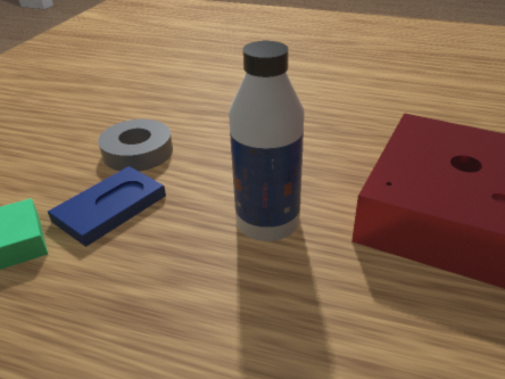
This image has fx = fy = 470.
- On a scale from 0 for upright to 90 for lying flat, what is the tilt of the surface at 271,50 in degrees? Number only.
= 89
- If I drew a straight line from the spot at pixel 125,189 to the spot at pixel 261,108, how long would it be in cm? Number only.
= 17.0
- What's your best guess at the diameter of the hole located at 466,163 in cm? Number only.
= 2.5
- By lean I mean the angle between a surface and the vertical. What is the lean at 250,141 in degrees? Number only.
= 0
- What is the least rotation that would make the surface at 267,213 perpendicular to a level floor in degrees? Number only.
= 0
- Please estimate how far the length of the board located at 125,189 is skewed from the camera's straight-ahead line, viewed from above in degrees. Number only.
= 42
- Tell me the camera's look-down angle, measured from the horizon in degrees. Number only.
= 37
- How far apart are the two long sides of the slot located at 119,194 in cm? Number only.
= 2.5
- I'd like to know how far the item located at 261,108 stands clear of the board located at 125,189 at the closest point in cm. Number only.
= 7.1
